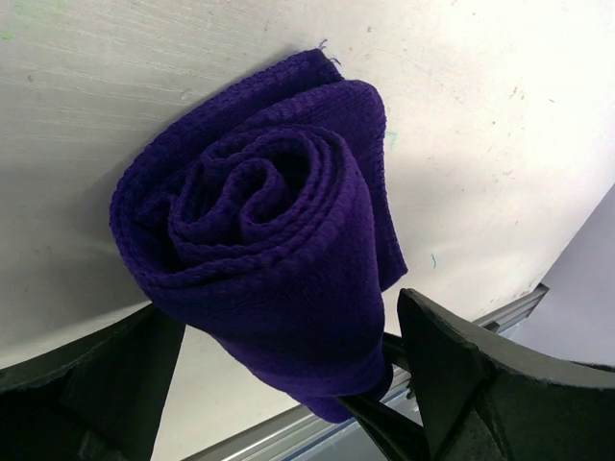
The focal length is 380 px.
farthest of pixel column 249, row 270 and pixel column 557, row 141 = pixel column 557, row 141
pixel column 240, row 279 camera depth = 3.3 in
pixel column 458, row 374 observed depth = 3.6 in
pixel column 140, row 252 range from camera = 3.9 in
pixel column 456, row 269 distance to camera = 13.5 in
